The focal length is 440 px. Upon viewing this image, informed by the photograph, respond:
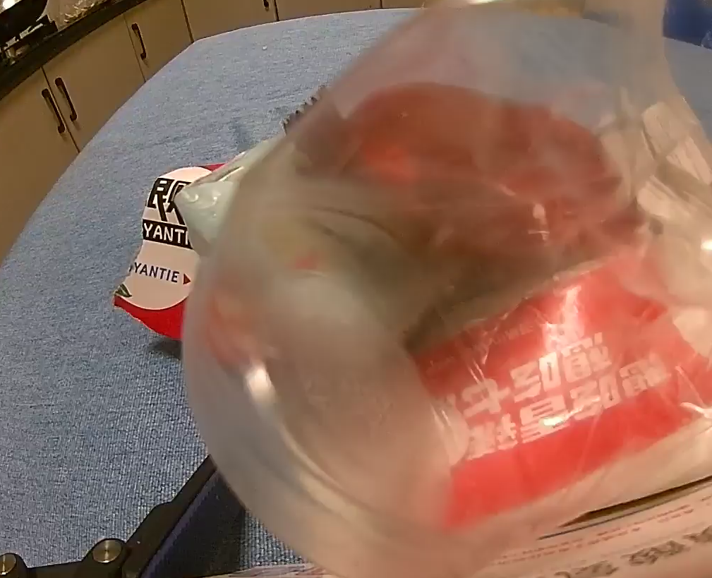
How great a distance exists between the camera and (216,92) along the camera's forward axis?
0.283 metres

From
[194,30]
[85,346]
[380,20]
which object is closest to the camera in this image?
[85,346]

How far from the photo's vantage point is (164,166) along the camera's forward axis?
8.61 inches

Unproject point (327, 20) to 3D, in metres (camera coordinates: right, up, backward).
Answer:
(-0.041, 0.275, -0.384)

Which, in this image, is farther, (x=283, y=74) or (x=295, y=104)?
(x=283, y=74)

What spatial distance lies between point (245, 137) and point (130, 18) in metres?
1.293

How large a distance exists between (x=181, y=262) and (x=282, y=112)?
0.152 metres

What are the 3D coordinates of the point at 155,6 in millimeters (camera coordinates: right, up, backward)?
(-719, 955, -1127)

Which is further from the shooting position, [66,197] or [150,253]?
[66,197]

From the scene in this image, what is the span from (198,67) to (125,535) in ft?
1.216

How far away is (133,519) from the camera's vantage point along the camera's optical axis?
0.098 metres

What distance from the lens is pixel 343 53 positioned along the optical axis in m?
0.297

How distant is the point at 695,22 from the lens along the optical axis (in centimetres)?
48.1

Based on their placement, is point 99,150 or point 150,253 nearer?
point 150,253

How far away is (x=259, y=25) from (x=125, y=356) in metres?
0.419

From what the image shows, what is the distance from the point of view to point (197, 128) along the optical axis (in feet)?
0.802

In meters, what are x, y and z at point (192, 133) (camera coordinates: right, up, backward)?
(-0.103, 0.096, -0.241)

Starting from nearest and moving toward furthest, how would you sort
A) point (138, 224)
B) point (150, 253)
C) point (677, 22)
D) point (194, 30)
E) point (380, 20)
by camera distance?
point (150, 253) < point (138, 224) < point (380, 20) < point (677, 22) < point (194, 30)

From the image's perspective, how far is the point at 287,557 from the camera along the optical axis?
0.086 meters

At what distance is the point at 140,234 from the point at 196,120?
4.34 inches

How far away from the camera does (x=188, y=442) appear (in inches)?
4.40

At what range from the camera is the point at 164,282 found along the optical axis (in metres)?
0.119

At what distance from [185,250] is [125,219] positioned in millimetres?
101
